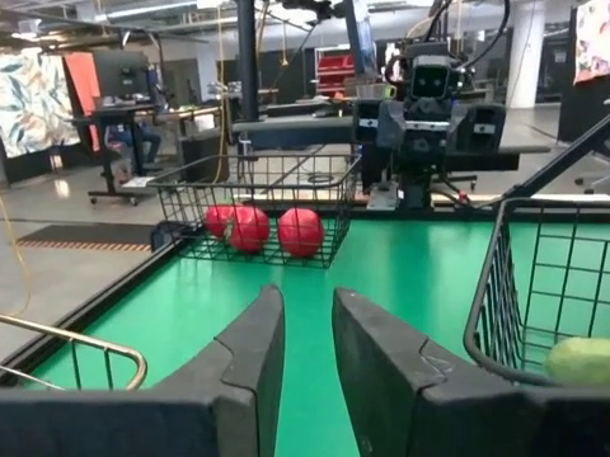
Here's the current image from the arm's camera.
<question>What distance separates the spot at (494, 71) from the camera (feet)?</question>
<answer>15.2 feet</answer>
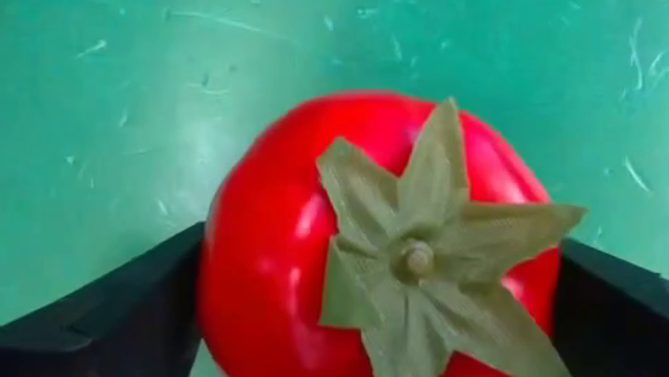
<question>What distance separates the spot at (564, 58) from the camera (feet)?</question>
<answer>0.5 feet</answer>
